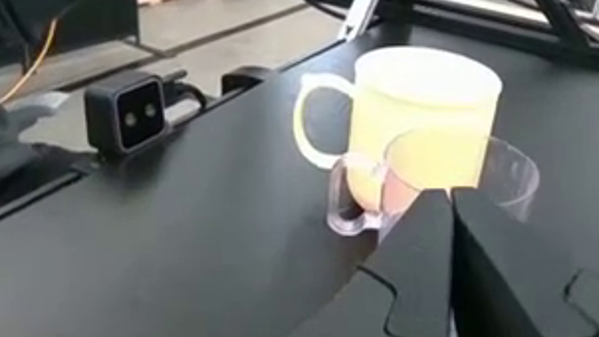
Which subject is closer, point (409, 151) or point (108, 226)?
point (409, 151)

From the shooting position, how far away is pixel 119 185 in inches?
16.50

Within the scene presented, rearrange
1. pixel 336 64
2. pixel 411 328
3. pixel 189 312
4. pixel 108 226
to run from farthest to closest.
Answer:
1. pixel 336 64
2. pixel 108 226
3. pixel 189 312
4. pixel 411 328

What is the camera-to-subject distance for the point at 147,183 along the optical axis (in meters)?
0.423

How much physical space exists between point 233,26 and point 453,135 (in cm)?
291.1

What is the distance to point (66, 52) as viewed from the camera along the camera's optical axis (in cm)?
262.5

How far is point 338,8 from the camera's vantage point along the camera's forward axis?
0.853 metres

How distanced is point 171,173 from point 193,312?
0.428ft

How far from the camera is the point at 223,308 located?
0.331m

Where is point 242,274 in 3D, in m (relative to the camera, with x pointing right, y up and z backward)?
(-0.028, -0.055, -0.352)

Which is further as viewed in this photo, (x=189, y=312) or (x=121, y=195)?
(x=121, y=195)

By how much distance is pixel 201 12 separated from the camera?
329.7cm

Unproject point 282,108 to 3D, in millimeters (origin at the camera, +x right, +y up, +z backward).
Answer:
(-12, 50, -528)

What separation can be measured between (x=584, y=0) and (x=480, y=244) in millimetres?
2348

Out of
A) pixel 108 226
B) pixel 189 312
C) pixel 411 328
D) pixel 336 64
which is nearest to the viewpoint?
pixel 411 328

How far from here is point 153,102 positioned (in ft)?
1.500

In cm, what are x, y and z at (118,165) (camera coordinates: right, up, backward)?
(-11.7, 0.3, -44.1)

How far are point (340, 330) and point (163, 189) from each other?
1.206 ft

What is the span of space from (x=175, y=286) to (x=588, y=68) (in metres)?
0.514

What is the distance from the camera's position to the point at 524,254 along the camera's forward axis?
7.6 cm

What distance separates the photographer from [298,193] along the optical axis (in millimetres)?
422

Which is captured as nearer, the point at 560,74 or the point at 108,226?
the point at 108,226

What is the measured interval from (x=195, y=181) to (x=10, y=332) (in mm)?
145
